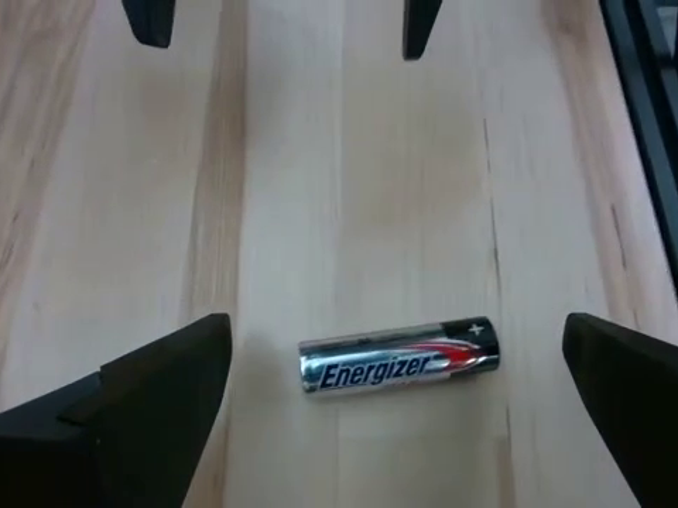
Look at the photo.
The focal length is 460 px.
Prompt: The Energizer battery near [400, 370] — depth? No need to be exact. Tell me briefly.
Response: Roughly 113 millimetres from the viewpoint.

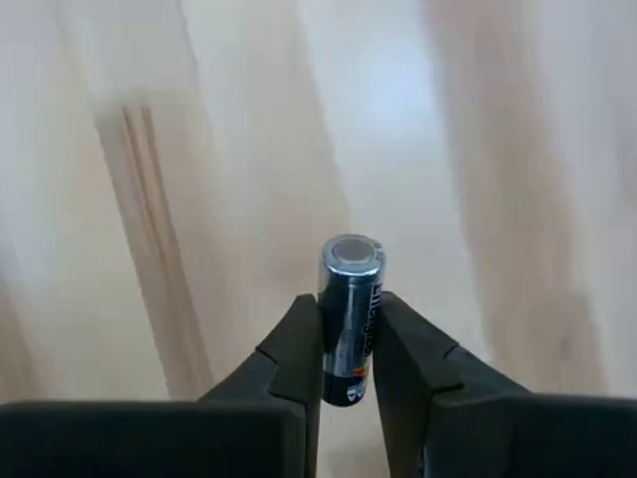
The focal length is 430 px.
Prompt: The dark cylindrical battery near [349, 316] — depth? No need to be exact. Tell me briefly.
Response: Roughly 93 millimetres from the viewpoint.

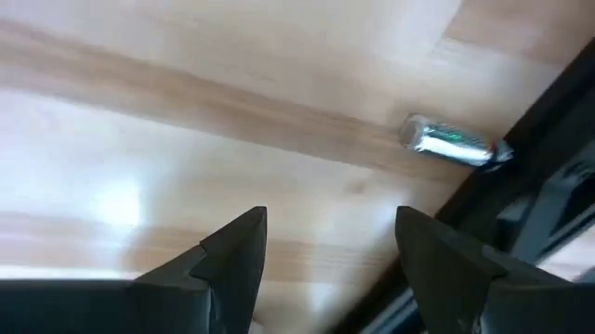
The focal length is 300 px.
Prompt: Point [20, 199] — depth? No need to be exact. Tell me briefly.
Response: Roughly 110 millimetres from the viewpoint.

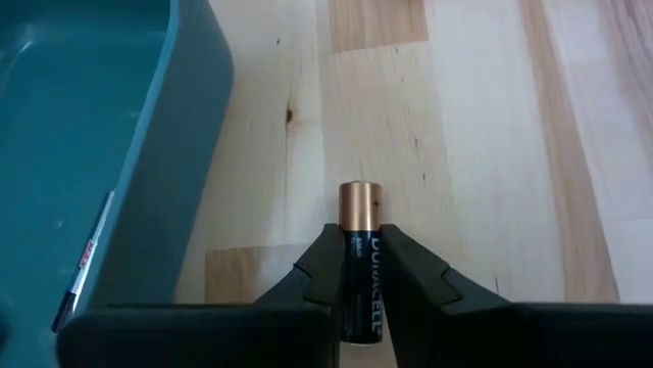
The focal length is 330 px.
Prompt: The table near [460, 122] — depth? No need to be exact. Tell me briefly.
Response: Roughly 121 millimetres from the viewpoint.

